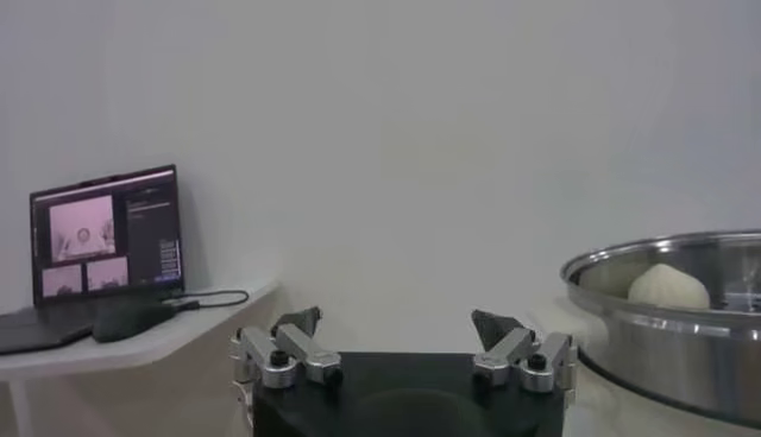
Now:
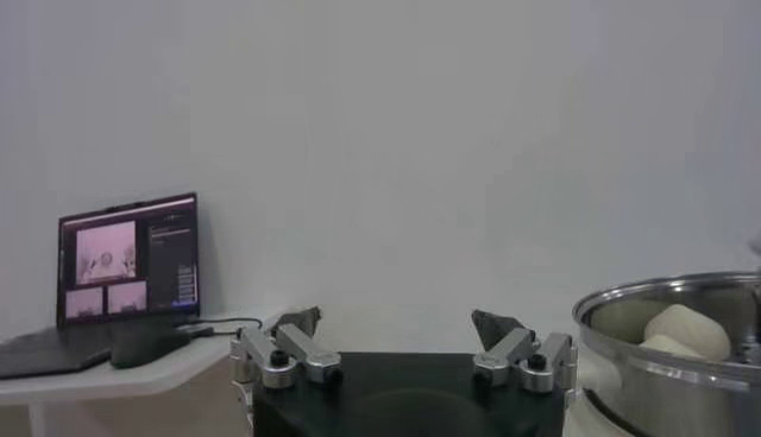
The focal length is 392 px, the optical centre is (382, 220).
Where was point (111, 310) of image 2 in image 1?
[91, 287]
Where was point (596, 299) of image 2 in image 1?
[583, 261]
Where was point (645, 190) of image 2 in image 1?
[629, 155]
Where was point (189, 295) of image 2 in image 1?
[172, 269]
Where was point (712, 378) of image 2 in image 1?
[695, 326]
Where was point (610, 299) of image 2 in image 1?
[597, 261]
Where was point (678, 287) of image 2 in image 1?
[663, 248]
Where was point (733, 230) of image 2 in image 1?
[712, 193]
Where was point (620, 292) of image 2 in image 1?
[607, 254]
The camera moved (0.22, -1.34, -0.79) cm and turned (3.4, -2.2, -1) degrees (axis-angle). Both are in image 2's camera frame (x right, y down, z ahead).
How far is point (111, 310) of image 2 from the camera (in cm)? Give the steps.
In image 1: (91, 287)
Lens distortion: small
Without the rotation = (91, 287) rotated by (-3.4, 2.2, 1) degrees = (109, 304)
Disparity in y = 304 - 310 = -6 px, too small to triangulate
Depth by eye ≈ 81.1 cm
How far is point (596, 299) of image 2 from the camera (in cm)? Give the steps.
In image 1: (583, 261)
Lens distortion: small
Without the rotation = (583, 261) rotated by (-3.4, 2.2, 1) degrees = (603, 290)
Disparity in y = 290 - 299 = -9 px, too small to triangulate
Depth by eye ≈ 44.1 cm
